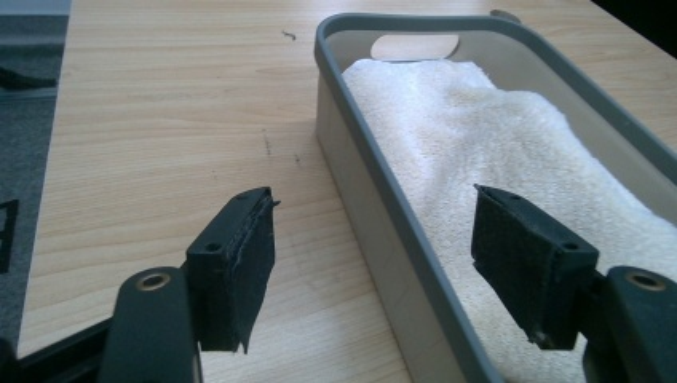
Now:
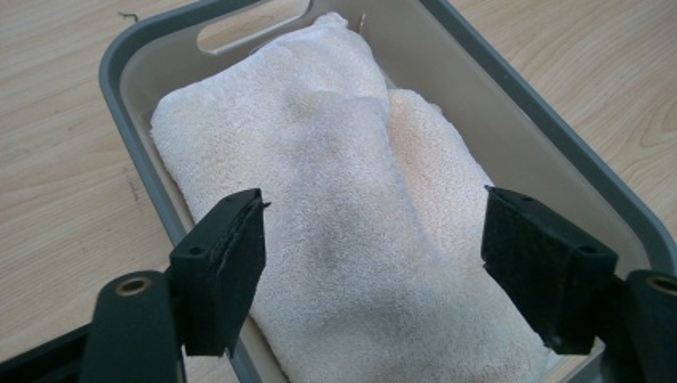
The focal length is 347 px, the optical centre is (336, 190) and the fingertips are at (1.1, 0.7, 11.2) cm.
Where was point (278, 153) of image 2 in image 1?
[444, 121]
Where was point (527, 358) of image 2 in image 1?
out of view
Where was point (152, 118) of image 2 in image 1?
[346, 70]
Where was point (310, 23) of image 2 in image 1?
[455, 61]
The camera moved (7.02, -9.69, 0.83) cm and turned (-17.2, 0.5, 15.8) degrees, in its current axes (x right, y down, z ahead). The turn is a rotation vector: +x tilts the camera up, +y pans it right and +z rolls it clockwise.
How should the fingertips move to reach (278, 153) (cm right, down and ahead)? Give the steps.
Same point in image 1: (444, 121)
Lens distortion: small
With the camera's turn undone = (444, 121) rotated by (17.2, -0.5, -15.8) degrees = (413, -28)
Parallax in y = -28 - 153 = -181 px
Pixels from centre = -28 - 190 = -218 px
Depth = (focal length · move down - pixels from centre · move ahead) / parallax = (347 · (-9.69) - (-218) · 0.83) / (-181) = (-3362.43 - (-180.94)) / (-181) = -3181.49 / (-181) = 17.6 cm
Right of the camera = (x - centre x) · depth / focal length = (278 - 336) · 17.6 / 347 = -2.9 cm
Down from the camera = (y - centre y) · depth / focal length = (153 - 190) · 17.6 / 347 = -1.9 cm
From the fingertips = (right, down, depth) - fingertips = (-2.9, -1.9, 17.6) - (1.1, 0.7, 11.2) = (-4.0, -2.6, 6.4) cm
Between the fingers? no
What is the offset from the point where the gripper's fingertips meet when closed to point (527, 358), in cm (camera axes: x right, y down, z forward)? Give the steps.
Same point in image 1: out of view, so can't triangulate
Estimated depth ≈ 12.5 cm
Right of the camera = (x - centre x) · depth / focal length = (527 - 336) · 12.5 / 347 = 6.9 cm
Down from the camera = (y - centre y) · depth / focal length = (358 - 190) · 12.5 / 347 = 6.1 cm
From the fingertips = (right, down, depth) - fingertips = (6.9, 6.1, 12.5) - (1.1, 0.7, 11.2) = (5.8, 5.4, 1.3) cm
Between the fingers? no
